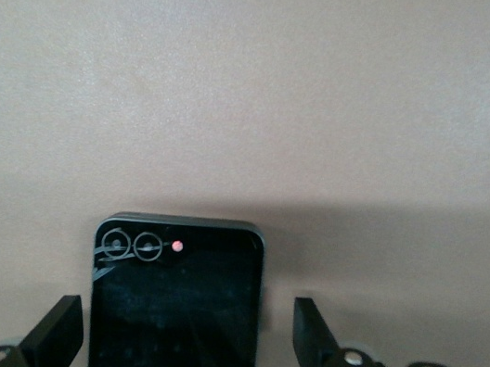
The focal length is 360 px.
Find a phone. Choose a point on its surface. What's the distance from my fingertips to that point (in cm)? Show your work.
Where the fingertips would meet: at (191, 306), depth ≈ 16.4 cm
Phone: at (178, 280), depth ≈ 14.6 cm
Ahead = object depth - fingertip depth = 14.6 - 16.4 = -1.8 cm
Right of the fingertips ≈ -0.4 cm
Down from the fingertips ≈ -1.7 cm
Straight-line distance = √(ahead² + right² + down²) = √((-1.8)² + (-0.4)² + (-1.7)²) = 2.5 cm
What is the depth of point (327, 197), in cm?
16.1
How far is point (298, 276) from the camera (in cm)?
16.3
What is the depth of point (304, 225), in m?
0.162
